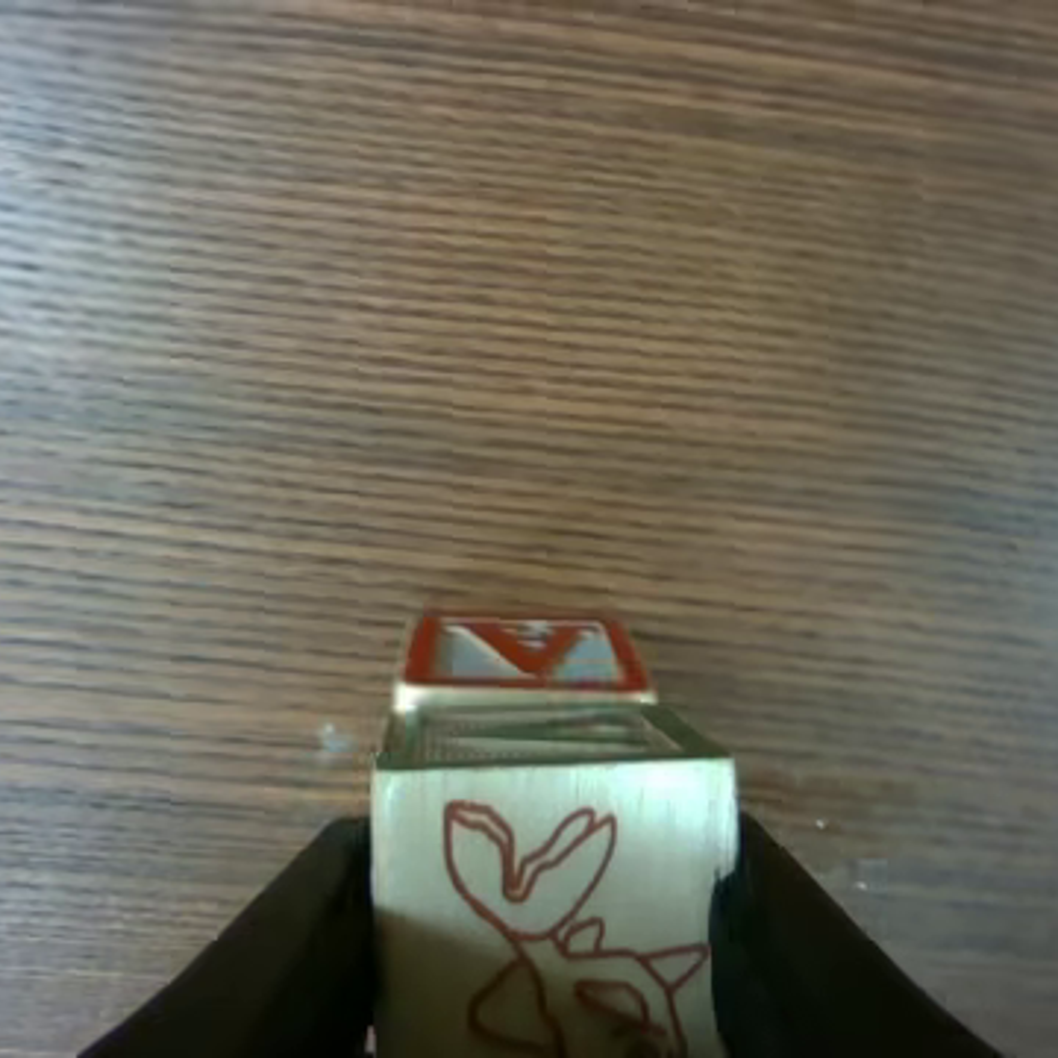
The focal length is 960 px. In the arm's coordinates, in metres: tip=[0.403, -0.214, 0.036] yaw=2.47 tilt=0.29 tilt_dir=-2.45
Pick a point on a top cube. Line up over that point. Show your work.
Top cube: pixel (553, 900)
Going straight down, the gripper lands at: (540, 868)
Gap right in the picture ≈ 0.000 m
Gap up in the picture ≈ 0.003 m
Picture right, in the arm's axes = (cos(yaw), sin(yaw)) = (cos(2.47), sin(2.47)) = (-0.783, 0.622)
Picture up, in the arm's axes = (-sin(yaw), cos(yaw)) = (-0.622, -0.783)
Move = gap right × picture right + gap up × picture up = 0.000 × (-0.783, 0.622) + 0.003 × (-0.622, -0.783) = (-0.002, -0.002) m
Target = tip + move = (0.403, -0.214) + (-0.002, -0.002) = (0.401, -0.216) m
Length of the move = √((-0.002)² + (-0.002)²) = 0.003 m
Lined up already (within 0.02 m)? 0.003 < 0.02, so yes
